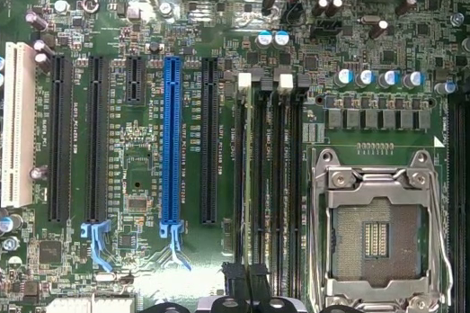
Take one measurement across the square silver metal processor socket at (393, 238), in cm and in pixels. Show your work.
Physical size ≈ 7.8 cm
Edge pixels: (309, 236), (445, 240)
Size in pixels = √((445 − 309)² + (240 − 236)²) = 136 px
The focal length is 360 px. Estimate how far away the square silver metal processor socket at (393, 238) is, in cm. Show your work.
Depth = focal length × physical size ÷ size in pixels = 360 × 7.8 ÷ 136 = 20.6 cm
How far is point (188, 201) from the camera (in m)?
0.20
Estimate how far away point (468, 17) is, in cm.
20.9
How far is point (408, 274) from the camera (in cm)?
19.9
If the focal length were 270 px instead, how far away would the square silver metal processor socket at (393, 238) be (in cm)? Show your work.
Depth = focal length × physical size ÷ size in pixels = 270 × 7.8 ÷ 136 = 15.5 cm
